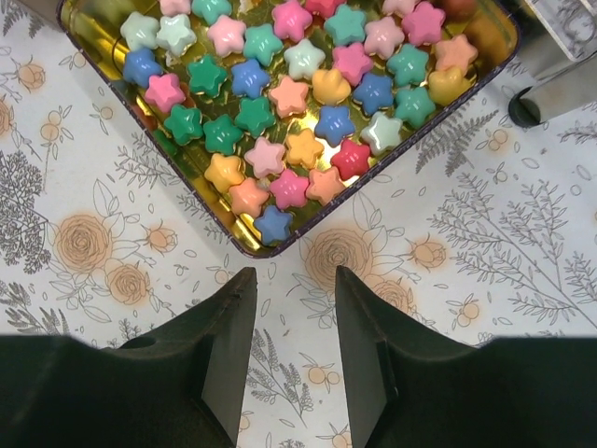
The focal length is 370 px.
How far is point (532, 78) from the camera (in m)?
0.220
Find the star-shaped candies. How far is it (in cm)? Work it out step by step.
Pixel: (284, 98)
Opposite edges: (284, 117), (290, 77)
Apparent size = √((290 - 284)² + (117 - 77)²) = 40 px
Real size ≈ 2.3 cm
Distance from the camera = focal length × real size / apparent size = 370 × 2.3 / 40 = 21.3 cm
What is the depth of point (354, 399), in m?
0.100
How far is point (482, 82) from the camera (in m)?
0.174
